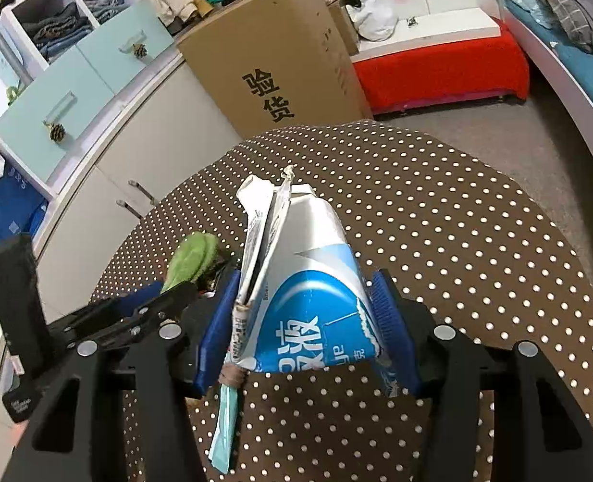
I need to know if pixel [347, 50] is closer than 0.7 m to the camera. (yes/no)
no

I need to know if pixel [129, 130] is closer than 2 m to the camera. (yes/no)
yes

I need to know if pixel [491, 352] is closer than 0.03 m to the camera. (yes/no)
no

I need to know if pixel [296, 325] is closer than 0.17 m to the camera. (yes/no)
yes

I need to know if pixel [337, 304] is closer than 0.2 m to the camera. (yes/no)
yes

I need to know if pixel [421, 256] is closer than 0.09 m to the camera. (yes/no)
no

